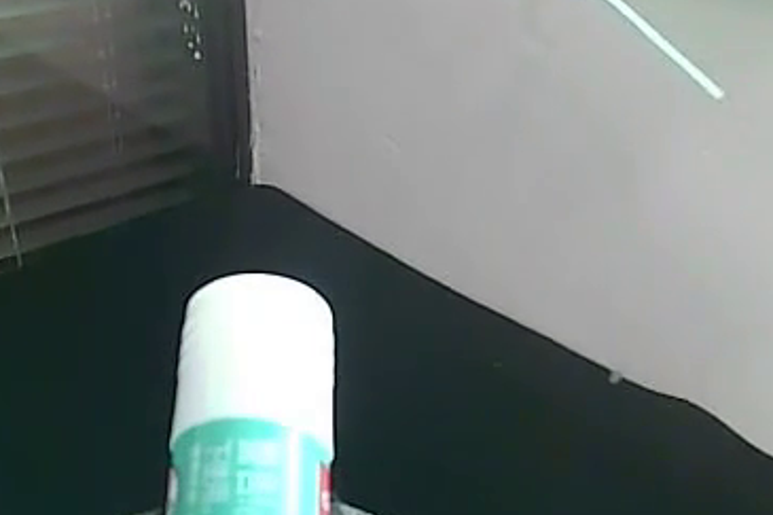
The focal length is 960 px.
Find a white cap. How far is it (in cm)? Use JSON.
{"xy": [255, 354], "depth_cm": 13.2}
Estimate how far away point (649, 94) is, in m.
0.452
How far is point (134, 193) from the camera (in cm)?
76.6
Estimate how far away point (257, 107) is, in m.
0.753
